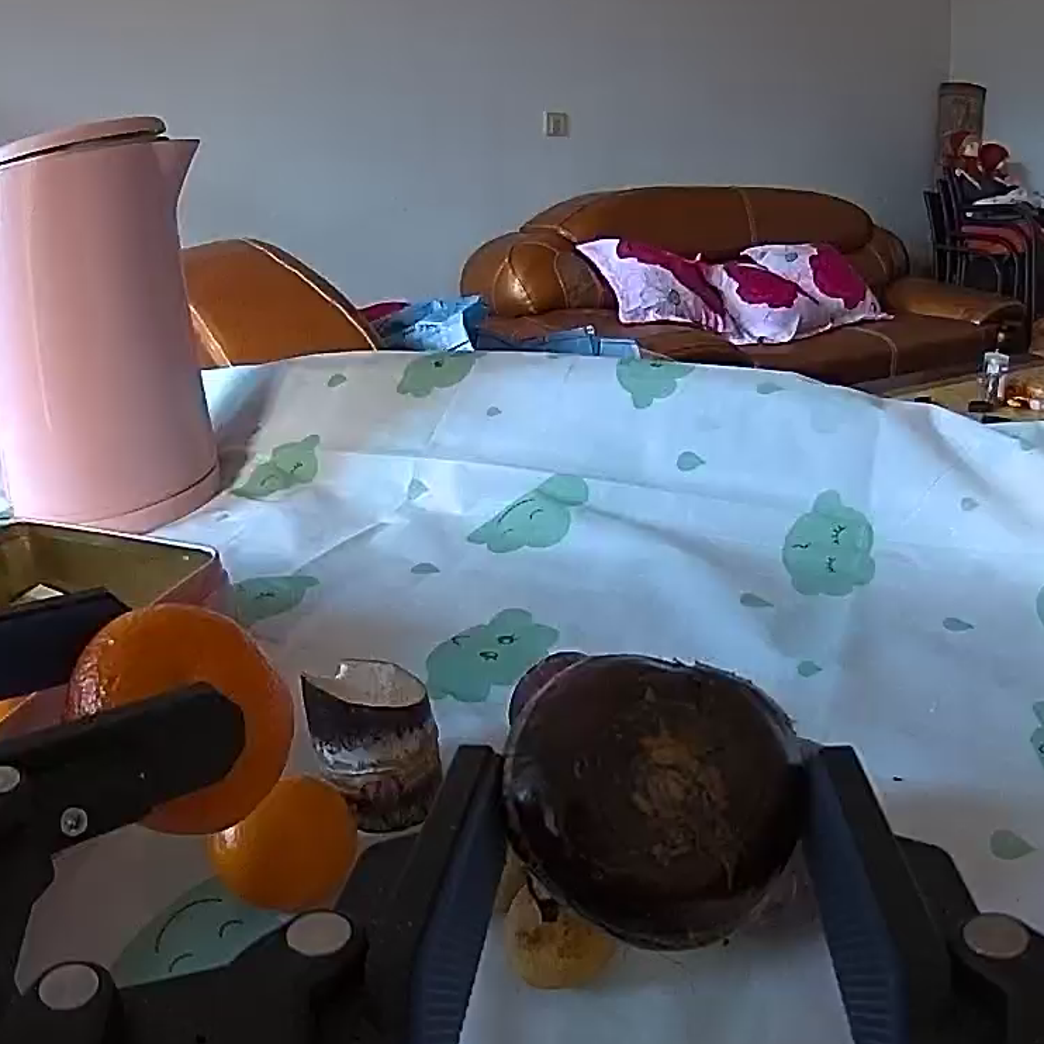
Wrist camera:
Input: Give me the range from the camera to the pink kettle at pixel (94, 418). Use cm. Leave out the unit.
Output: 39.5
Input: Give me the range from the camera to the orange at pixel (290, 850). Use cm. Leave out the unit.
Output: 18.7
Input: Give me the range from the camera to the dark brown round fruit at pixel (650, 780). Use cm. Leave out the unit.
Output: 10.7
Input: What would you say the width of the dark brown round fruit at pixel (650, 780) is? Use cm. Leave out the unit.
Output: 4.0
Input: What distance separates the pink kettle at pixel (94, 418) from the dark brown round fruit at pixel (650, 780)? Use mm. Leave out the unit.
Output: 427
